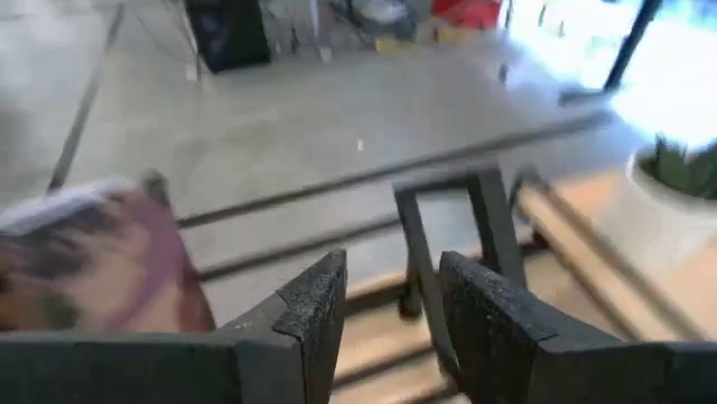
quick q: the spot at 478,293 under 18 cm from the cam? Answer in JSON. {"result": true}
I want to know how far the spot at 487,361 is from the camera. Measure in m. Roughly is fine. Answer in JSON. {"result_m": 0.07}
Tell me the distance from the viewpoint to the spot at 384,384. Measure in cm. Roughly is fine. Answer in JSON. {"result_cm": 38}
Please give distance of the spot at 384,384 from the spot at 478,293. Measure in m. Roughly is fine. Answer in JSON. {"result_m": 0.34}
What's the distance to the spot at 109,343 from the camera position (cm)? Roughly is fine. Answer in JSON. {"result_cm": 4}
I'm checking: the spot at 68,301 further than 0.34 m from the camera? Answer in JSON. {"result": false}
